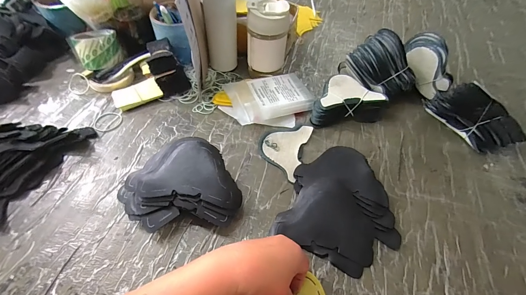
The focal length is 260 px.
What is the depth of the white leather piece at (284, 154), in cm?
48.0
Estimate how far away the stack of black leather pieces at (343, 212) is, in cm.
41.0
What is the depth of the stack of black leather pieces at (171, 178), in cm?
39.1
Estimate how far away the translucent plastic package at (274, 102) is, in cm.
53.6
